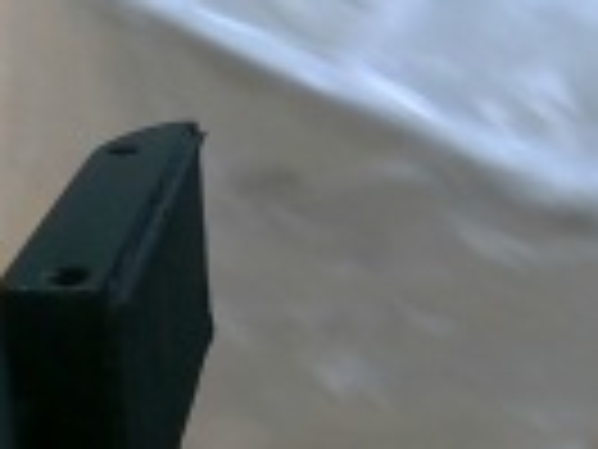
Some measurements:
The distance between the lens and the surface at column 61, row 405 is 8.1 centimeters.
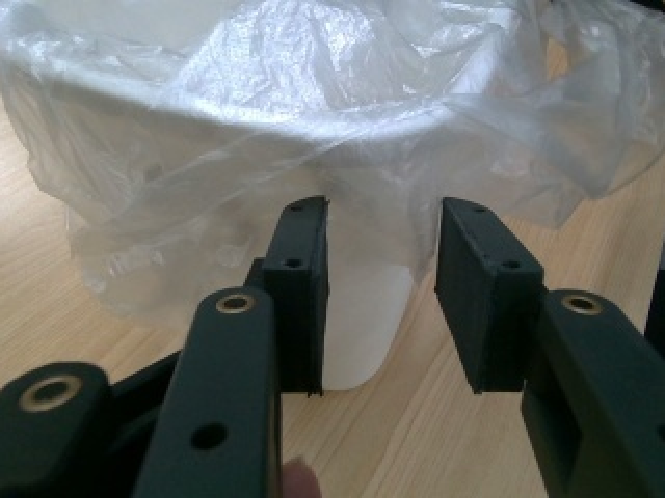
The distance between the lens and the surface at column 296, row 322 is 7.7 centimeters.
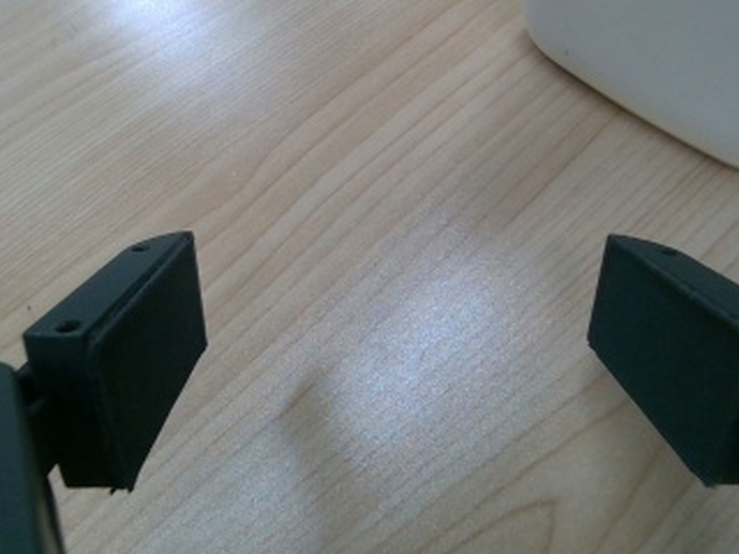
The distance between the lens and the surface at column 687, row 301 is 7.7 centimeters.
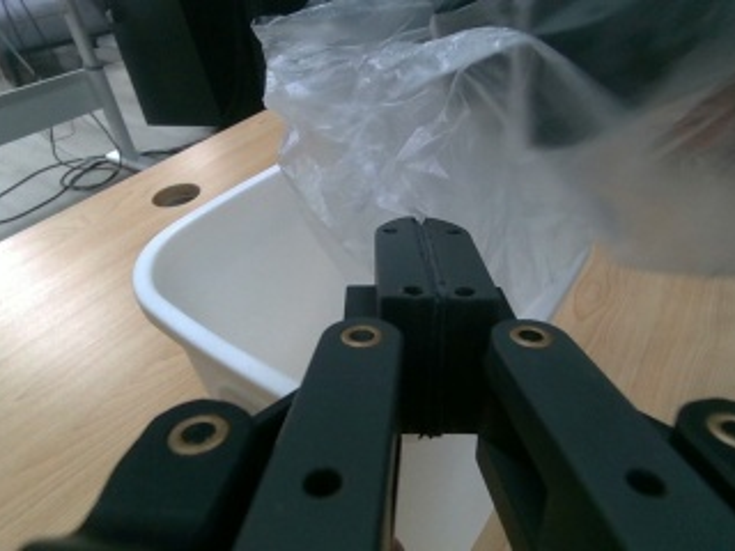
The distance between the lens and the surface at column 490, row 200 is 14.8 centimeters.
